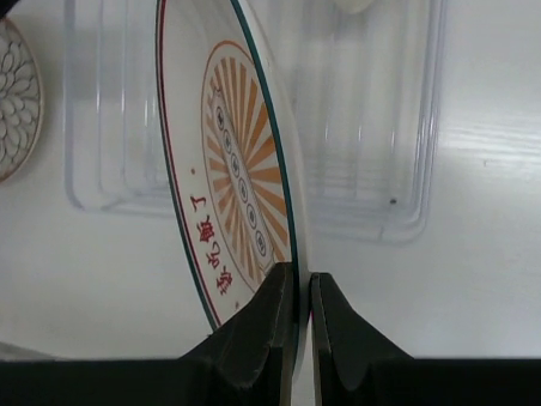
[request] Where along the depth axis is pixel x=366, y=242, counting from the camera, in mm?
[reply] 438mm
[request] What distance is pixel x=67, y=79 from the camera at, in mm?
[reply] 542mm
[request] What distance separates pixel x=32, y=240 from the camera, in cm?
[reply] 58.1cm
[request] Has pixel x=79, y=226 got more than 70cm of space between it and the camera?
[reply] no
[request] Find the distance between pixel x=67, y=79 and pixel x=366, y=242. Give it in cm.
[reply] 37.5cm
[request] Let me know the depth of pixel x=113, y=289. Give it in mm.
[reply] 545mm
